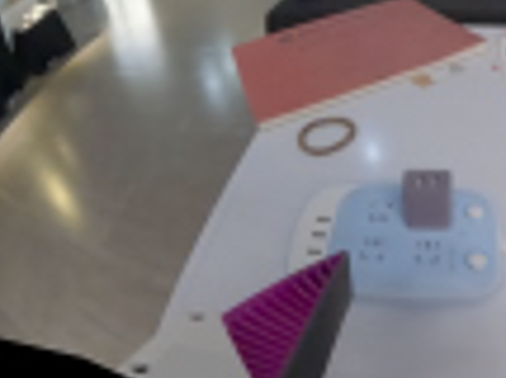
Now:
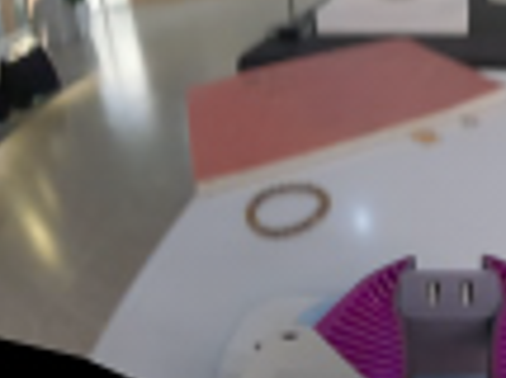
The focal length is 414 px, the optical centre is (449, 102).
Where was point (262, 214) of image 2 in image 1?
[309, 140]
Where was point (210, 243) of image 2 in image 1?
[275, 162]
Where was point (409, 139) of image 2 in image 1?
[410, 82]
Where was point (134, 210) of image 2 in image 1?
[161, 154]
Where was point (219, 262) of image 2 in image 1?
[284, 174]
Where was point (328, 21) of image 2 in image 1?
out of view
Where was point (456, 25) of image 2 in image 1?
out of view
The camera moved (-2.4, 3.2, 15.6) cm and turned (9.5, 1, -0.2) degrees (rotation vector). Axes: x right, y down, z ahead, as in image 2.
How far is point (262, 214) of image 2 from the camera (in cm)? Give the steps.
In image 1: (309, 140)
Lens distortion: too large to triangulate
Depth by eye ≈ 30.9 cm
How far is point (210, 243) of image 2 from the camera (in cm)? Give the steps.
In image 1: (275, 162)
Lens distortion: too large to triangulate
Depth by eye ≈ 27.1 cm
